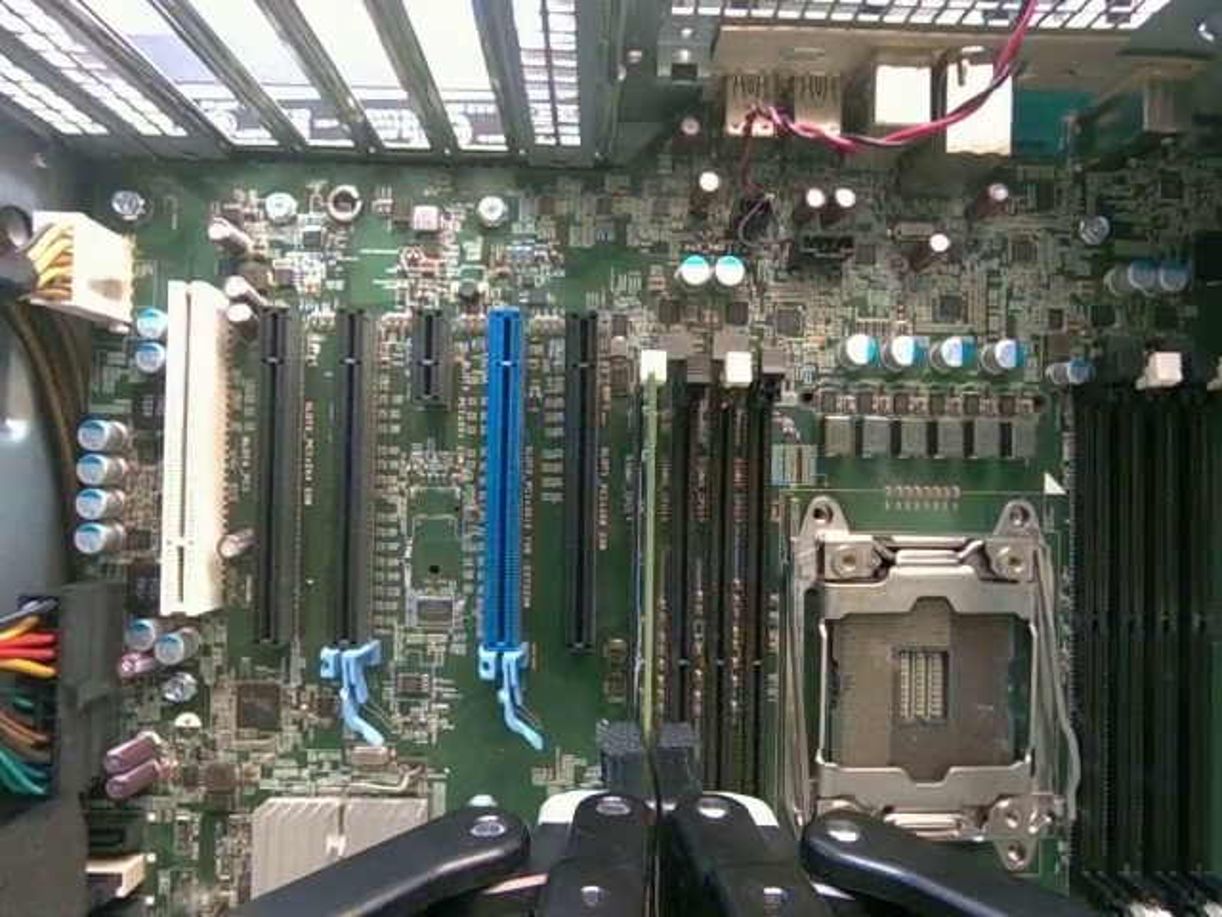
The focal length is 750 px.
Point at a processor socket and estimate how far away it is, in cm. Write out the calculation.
Pixel: (927, 673)
Opposite edges: (812, 690), (1058, 673)
Span in pixels = √((1058 − 812)² + (690 − 673)²) = 247 px
True span ≈ 7.1 cm
Depth = focal length × true span / span in pixels = 750 × 7.1 / 247 = 21.6 cm
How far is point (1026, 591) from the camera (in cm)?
20.6
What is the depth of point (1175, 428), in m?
0.212
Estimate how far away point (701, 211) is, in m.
0.212
